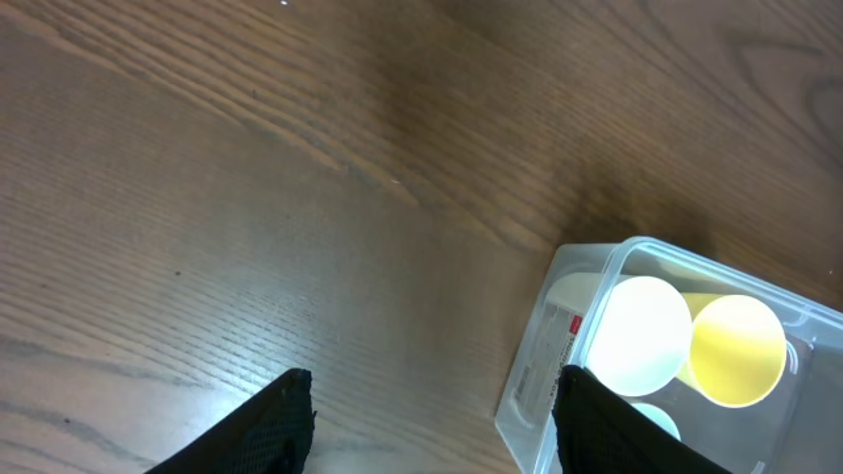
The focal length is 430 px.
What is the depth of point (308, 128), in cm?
31.0
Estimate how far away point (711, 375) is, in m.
0.294
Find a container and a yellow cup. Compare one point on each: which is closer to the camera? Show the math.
Container: at (780, 435), depth ≈ 41.3 cm
Yellow cup: at (733, 369), depth ≈ 29.8 cm
Compare the depths: 29.8 < 41.3
Answer: yellow cup
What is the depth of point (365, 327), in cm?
32.7
